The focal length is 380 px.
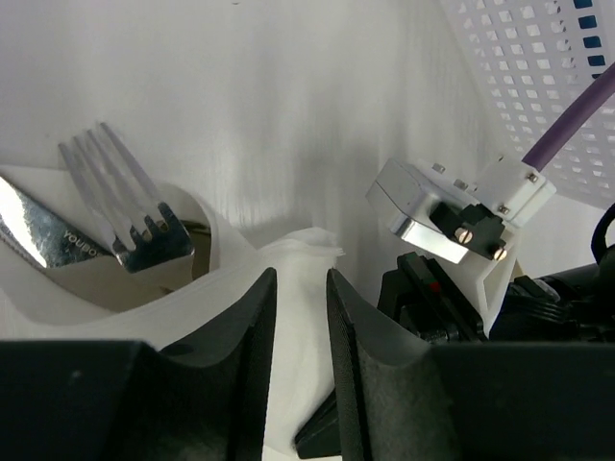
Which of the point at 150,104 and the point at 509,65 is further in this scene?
the point at 509,65

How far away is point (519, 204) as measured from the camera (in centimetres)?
12.3

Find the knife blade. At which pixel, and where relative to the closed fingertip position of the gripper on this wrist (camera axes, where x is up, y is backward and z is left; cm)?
(38, 231), offset (1.8, 0.7, 9.9)

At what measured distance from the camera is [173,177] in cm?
16.8

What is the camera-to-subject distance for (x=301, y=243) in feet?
0.681

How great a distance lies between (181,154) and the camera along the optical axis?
0.552ft

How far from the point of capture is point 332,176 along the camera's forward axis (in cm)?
21.6

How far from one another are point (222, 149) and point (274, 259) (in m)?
0.062

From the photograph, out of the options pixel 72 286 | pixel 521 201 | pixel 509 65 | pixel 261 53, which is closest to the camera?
pixel 521 201

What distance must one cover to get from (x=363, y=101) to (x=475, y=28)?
0.085 metres

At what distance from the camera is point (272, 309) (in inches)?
4.01

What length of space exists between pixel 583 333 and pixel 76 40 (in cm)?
24.9

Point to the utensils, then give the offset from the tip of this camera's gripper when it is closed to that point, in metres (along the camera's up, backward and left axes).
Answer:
(107, 221), offset (0.023, -0.002, 0.078)

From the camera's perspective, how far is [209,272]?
17.8 cm

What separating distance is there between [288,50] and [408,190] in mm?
101

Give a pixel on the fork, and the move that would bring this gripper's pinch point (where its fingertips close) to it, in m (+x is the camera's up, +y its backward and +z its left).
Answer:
(126, 206), offset (0.029, -0.005, 0.071)

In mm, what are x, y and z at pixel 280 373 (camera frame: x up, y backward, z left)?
(-79, -211, 16)

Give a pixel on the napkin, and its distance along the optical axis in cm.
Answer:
[226, 279], 18.5 cm

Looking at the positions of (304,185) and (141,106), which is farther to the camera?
(304,185)

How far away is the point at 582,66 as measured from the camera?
0.625 ft

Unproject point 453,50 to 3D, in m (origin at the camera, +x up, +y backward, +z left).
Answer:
(0.126, -0.259, -0.100)
